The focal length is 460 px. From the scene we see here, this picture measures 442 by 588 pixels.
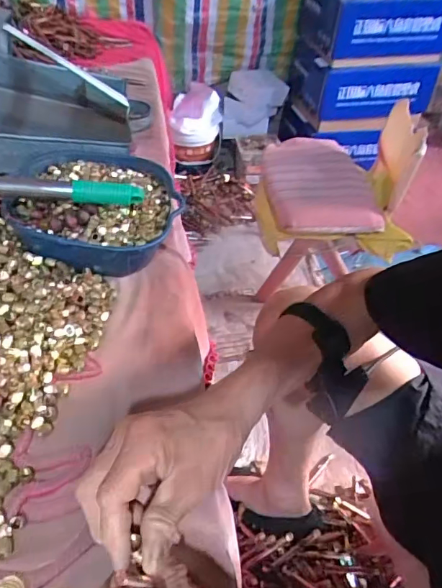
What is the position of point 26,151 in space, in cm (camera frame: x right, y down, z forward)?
(-30.0, -22.0, 68.6)

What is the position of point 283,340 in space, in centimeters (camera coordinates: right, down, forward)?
(5.6, 4.1, 41.0)

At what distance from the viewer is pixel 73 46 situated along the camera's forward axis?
122.8 cm

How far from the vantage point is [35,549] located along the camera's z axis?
0.388m

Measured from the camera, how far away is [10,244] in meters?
0.567

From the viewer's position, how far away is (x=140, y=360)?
52.7 cm

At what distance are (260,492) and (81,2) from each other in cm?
149.7

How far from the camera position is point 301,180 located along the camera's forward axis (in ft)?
3.690

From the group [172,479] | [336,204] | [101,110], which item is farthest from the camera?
[336,204]

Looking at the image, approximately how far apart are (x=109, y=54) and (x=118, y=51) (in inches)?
1.44

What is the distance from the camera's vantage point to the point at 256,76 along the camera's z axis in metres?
1.687

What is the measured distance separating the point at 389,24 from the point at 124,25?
2.730ft

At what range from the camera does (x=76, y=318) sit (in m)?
0.539

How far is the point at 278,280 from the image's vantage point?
3.884 feet

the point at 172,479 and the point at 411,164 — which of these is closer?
the point at 172,479

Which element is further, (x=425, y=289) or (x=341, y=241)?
(x=341, y=241)

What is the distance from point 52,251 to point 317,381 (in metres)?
0.348

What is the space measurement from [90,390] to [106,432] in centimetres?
5.1

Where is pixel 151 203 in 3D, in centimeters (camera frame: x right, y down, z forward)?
(-9.6, -12.6, 62.4)

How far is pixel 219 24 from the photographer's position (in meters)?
1.583

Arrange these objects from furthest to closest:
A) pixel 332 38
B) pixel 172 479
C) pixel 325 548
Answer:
1. pixel 332 38
2. pixel 325 548
3. pixel 172 479

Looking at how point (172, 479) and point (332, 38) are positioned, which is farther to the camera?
point (332, 38)

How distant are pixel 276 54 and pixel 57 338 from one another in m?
1.595
